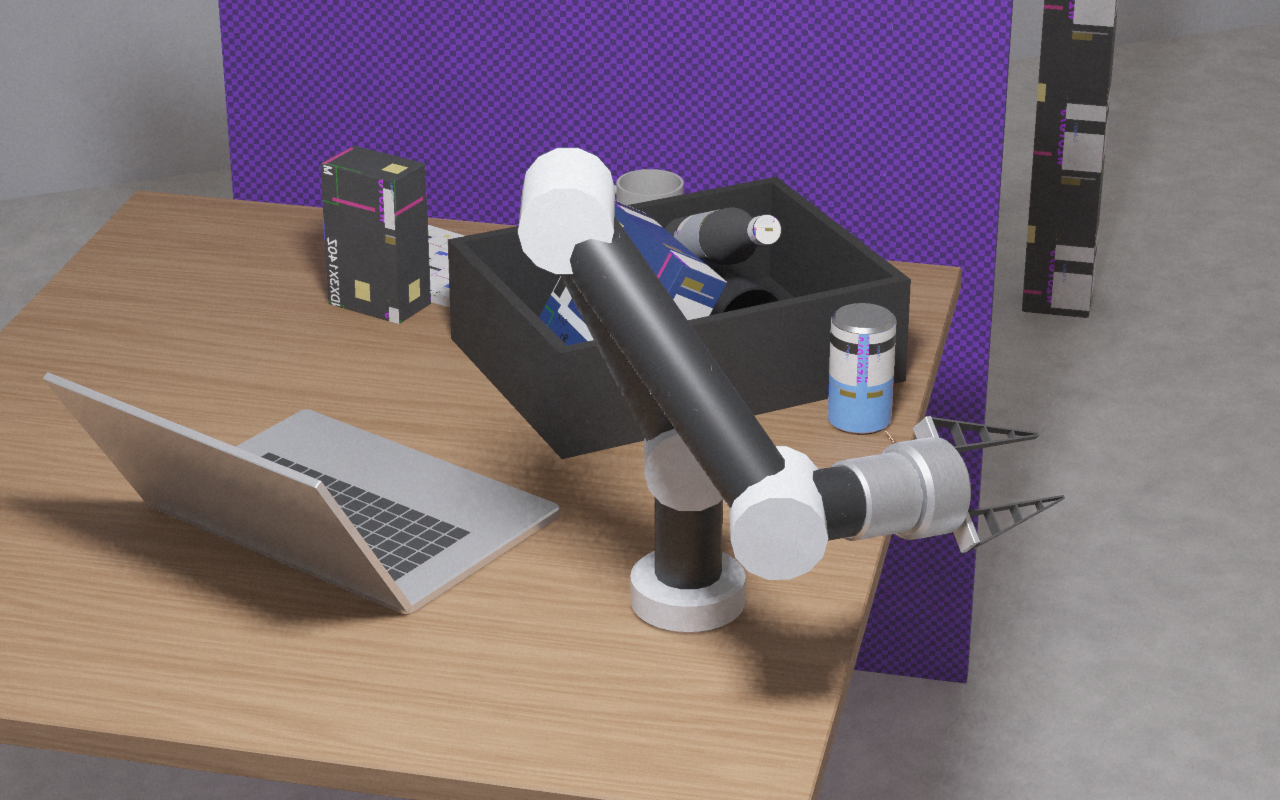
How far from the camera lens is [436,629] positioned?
2.484m

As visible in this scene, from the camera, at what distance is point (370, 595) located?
2.518 m

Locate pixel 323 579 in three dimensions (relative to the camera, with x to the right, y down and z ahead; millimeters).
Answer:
(-295, 167, 2554)

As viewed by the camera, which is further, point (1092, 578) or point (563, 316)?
point (1092, 578)

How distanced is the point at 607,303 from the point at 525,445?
0.513m

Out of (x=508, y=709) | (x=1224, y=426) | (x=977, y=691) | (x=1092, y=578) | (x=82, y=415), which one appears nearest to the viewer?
(x=508, y=709)

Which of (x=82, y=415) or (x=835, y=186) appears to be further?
(x=835, y=186)

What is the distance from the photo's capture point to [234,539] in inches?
102.87

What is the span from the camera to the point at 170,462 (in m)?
2.515

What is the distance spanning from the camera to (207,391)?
2.894 metres

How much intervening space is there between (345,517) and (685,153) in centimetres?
128.3

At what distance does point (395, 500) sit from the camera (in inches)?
104.98

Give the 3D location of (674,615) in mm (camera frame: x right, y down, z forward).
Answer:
(31, 194, 2467)

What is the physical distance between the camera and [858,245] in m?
2.933

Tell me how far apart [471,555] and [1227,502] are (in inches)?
79.33

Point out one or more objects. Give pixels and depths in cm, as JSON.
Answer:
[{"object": "bottle", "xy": [724, 235], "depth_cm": 288.0}, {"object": "can", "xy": [861, 368], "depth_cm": 276.9}]

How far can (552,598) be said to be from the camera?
2.530m

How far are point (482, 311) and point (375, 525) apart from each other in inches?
13.96
